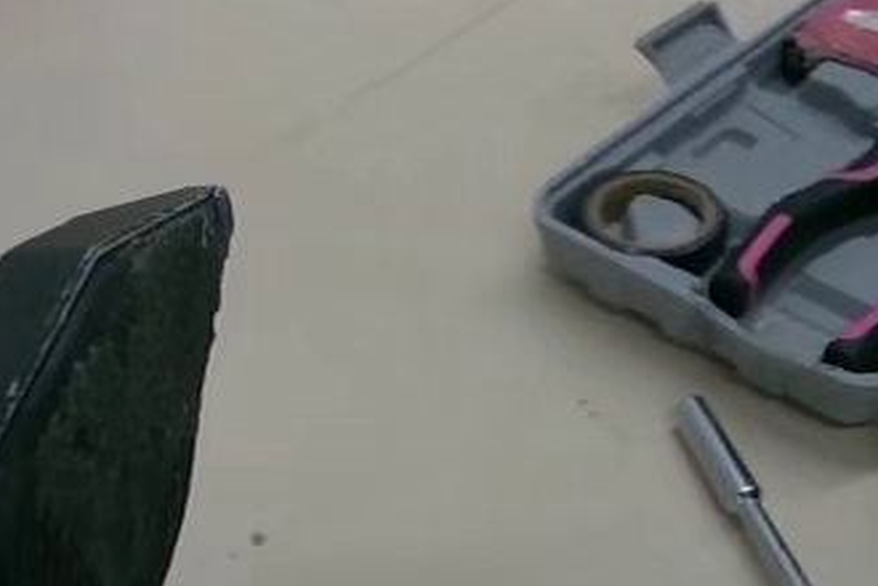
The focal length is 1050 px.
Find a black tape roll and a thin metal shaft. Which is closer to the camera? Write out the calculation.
Black tape roll: pixel (613, 195), depth ≈ 31.5 cm
Thin metal shaft: pixel (709, 443), depth ≈ 25.2 cm
Compare the depths: 25.2 < 31.5
Closer to the camera: thin metal shaft
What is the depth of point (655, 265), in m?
0.282
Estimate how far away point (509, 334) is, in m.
0.301
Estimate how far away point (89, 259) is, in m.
0.072
